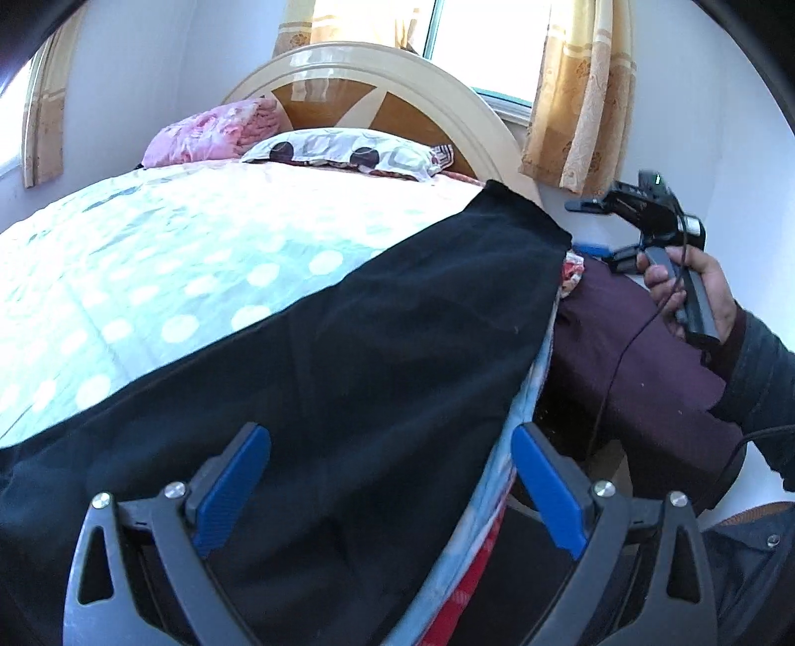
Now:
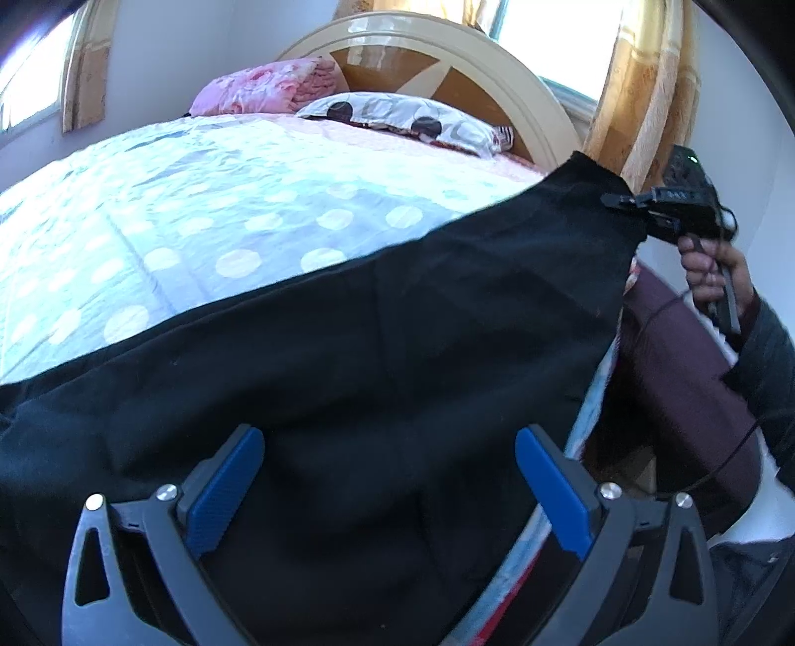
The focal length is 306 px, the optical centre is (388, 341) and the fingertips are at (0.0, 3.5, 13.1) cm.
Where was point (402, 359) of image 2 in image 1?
[313, 403]
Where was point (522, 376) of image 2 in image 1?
[430, 405]
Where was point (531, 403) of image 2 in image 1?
[442, 430]
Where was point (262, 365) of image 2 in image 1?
[195, 421]
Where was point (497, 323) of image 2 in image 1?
[405, 357]
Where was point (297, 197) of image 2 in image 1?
[232, 255]
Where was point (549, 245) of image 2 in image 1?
[465, 269]
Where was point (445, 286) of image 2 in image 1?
[357, 326]
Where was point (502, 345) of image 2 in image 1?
[410, 378]
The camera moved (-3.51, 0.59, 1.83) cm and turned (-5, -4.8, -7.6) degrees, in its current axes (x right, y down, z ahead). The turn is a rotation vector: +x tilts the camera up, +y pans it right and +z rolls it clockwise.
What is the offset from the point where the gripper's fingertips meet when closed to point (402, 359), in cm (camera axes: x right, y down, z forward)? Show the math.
Match in image 1: (313, 403)
Lens distortion: small
With the camera's turn undone = (313, 403) rotated by (5, 4.8, 7.6) degrees = (335, 366)
Disparity in x = 335 - 402 = -67 px
Pixels from centre = 335 - 388 = -53 px
Depth = (focal length · move right - pixels from centre · move ahead) / disparity = (306 · (-3.51) - (-53) · 1.83) / (-67) = (-1074.06 - (-96.99)) / (-67) = -977.07 / (-67) = 14.6 cm
Right of the camera = (x - centre x) · depth / focal length = (402 - 388) · 14.6 / 306 = 0.7 cm
Down from the camera = (y - centre y) · depth / focal length = (359 - 341) · 14.6 / 306 = 0.9 cm
Offset = (right, down, depth) - fingertips = (0.7, 0.9, 14.6) - (0.0, 3.5, 13.1) = (0.7, -2.6, 1.5) cm
Would closing now pinch that exact spot? no
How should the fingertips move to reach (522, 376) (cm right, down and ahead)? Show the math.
Match in image 1: (430, 405)
Lens distortion: too large to triangulate
Depth by eye ≈ 14.6 cm
Right of the camera ≈ 7.0 cm
Down from the camera ≈ 1.8 cm
Offset = (right, down, depth) - fingertips = (7.0, 1.8, 14.6) - (0.0, 3.5, 13.1) = (7.0, -1.7, 1.5) cm
Would closing now pinch that exact spot? no
